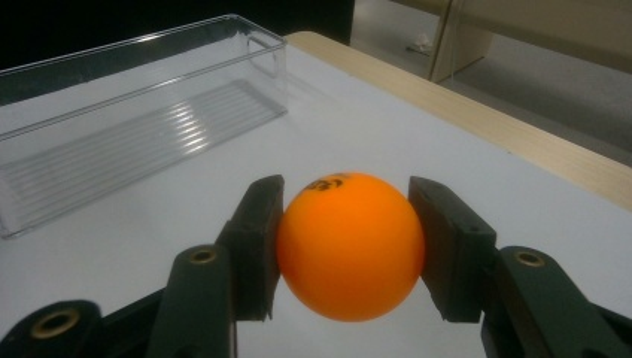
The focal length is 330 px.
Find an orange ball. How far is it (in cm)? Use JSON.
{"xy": [349, 236], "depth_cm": 6.9}
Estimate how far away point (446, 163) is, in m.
0.29
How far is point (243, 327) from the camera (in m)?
0.19
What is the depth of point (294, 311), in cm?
19.3
